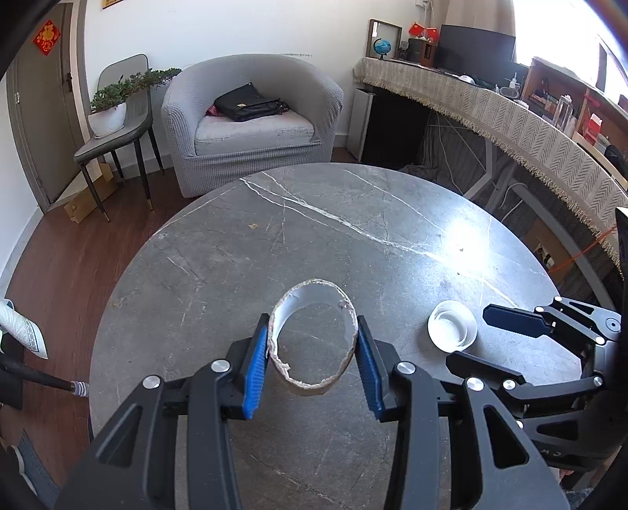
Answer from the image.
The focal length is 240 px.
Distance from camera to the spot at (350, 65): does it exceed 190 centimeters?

no

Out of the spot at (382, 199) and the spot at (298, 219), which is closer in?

The spot at (298, 219) is the nearer one.

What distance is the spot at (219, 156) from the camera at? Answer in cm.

It's about 81.4 centimeters away.

